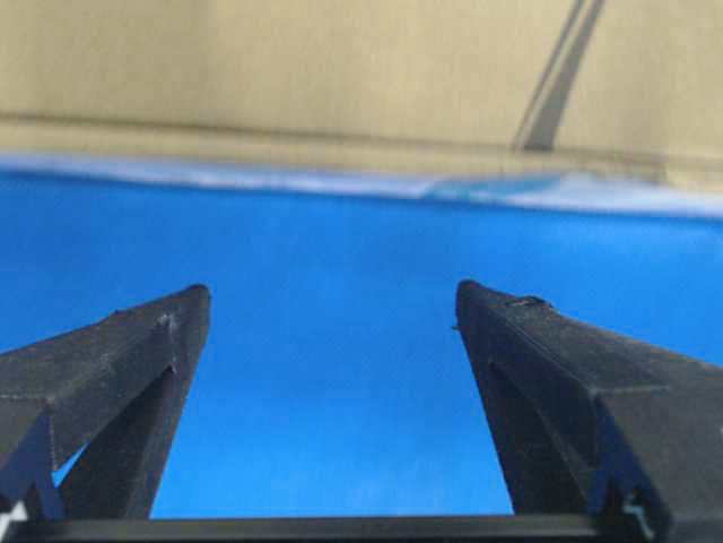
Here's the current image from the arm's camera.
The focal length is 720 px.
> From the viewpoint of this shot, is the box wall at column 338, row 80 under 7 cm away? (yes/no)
no
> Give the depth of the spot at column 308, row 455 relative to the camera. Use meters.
Maybe 0.194 m.
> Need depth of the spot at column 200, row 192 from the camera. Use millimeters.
About 181 mm.
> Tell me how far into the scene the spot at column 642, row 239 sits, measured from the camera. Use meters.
It's about 0.186 m away.
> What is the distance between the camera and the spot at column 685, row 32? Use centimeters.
The camera is 11.5 cm from the spot at column 685, row 32.
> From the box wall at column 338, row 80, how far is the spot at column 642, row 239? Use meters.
They're about 0.108 m apart.
